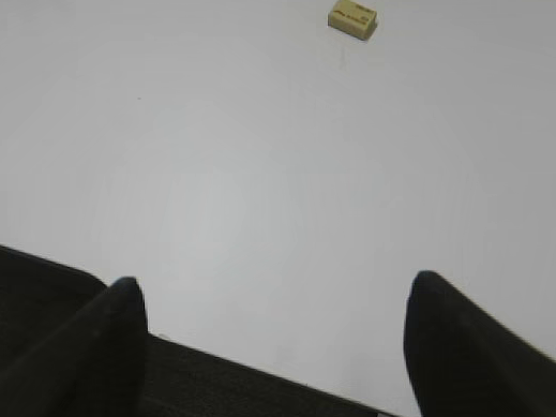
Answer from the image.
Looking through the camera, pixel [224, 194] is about 35 centimetres away.
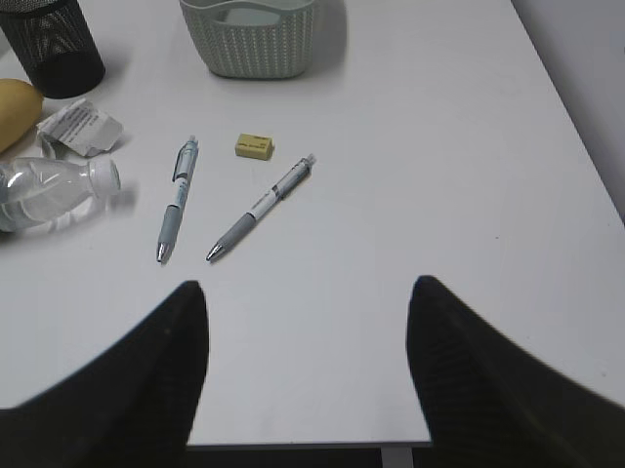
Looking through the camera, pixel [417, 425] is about 31 centimetres away.
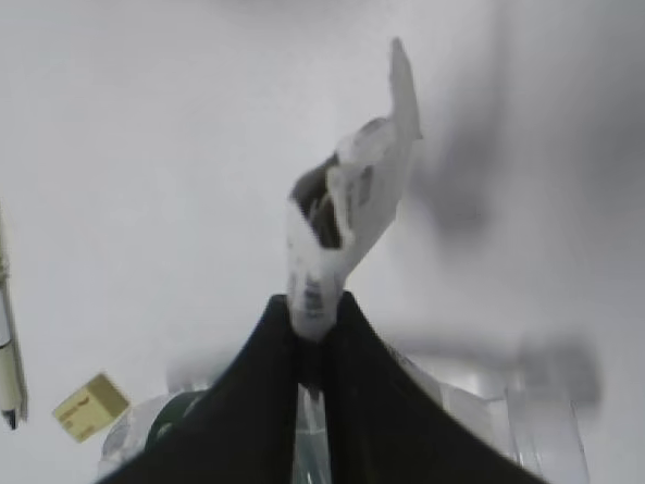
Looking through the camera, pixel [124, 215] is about 22 centimetres away.
